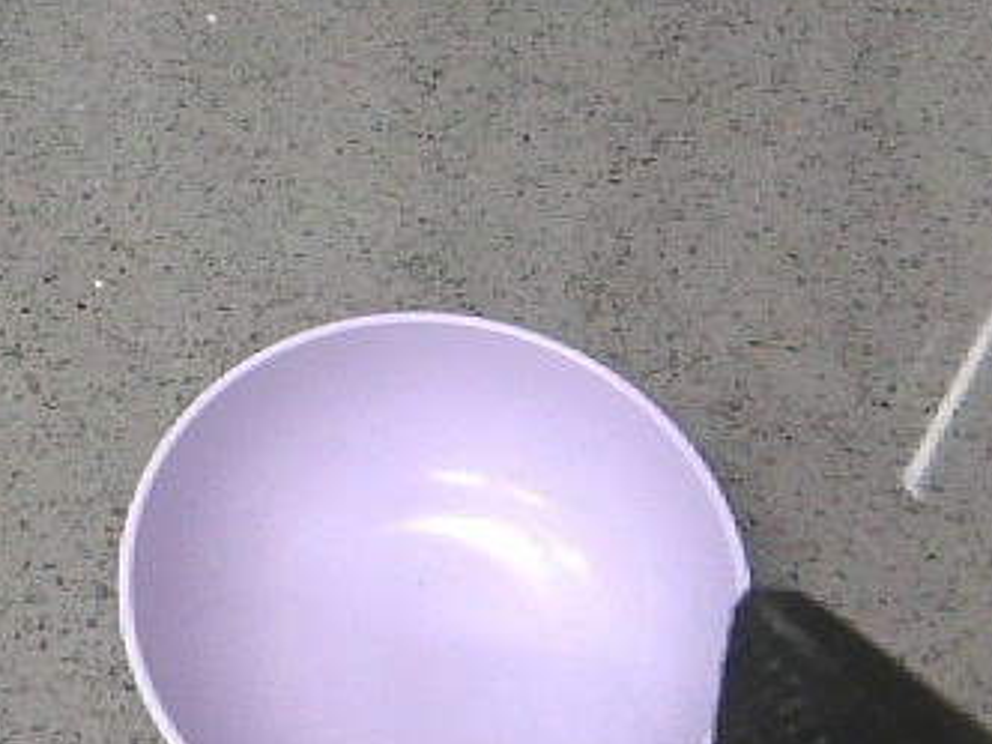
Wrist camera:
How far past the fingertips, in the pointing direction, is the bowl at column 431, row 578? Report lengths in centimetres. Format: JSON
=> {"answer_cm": 21.6}
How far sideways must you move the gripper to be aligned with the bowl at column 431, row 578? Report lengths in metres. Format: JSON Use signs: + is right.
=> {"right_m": 0.030}
